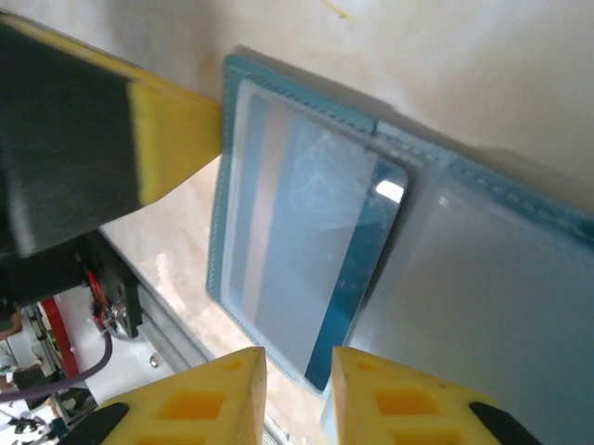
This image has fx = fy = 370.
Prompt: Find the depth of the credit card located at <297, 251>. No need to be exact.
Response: About 114 mm from the camera.

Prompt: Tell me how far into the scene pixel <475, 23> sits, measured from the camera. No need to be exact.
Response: Its depth is about 66 mm.

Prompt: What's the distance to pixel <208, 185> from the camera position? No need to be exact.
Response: 151 mm.

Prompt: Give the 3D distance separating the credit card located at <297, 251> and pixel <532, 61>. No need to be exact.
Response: That's roughly 75 mm.

